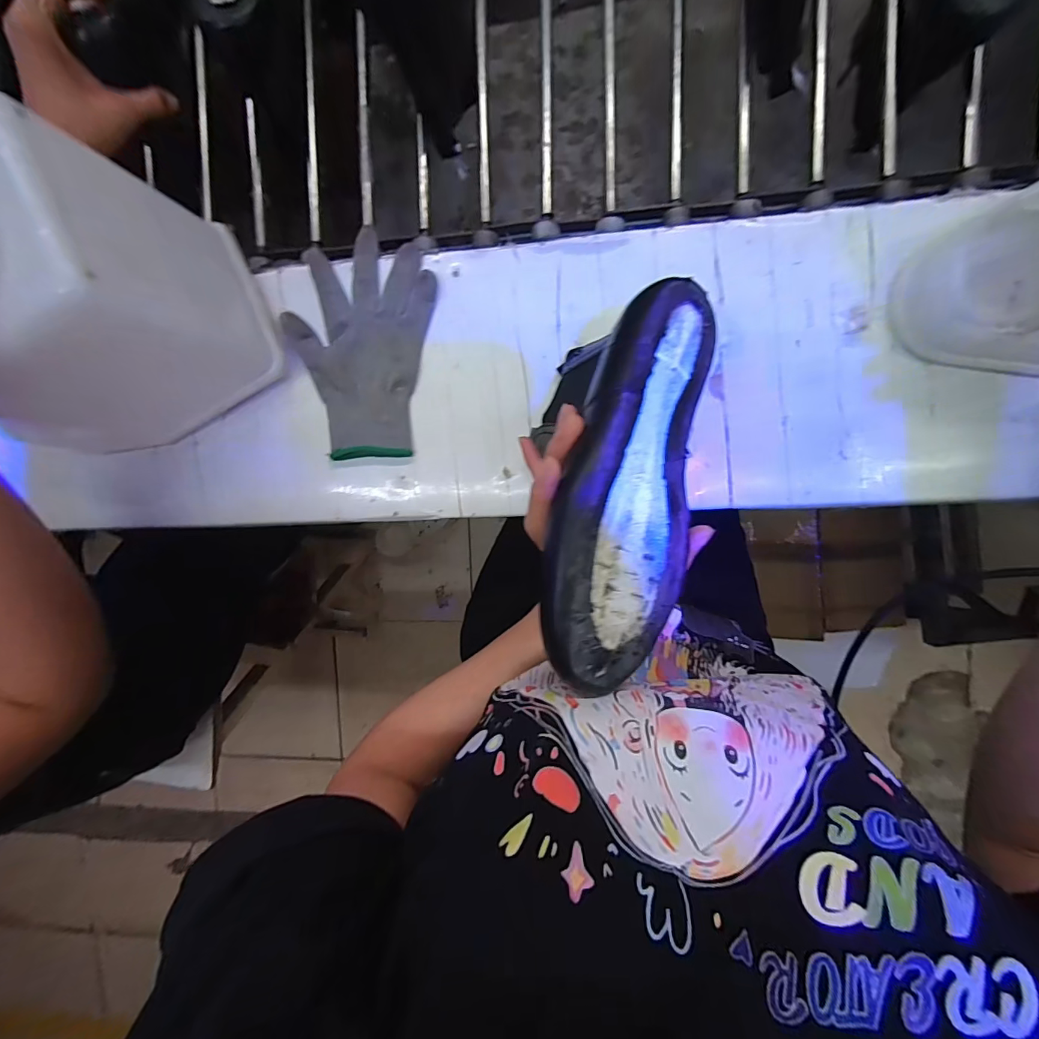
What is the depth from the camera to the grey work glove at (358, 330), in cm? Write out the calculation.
Opposite edges: (371, 226), (335, 460)
Real size across the line of sight ≈ 20.8 cm
Apparent size = sqrt((371 - 335)^2 + (460 - 226)^2) = 237 px
Focal length ≈ 450 px
Distance = focal length * real size / apparent size = 450 * 20.8 / 237 = 39.5 cm
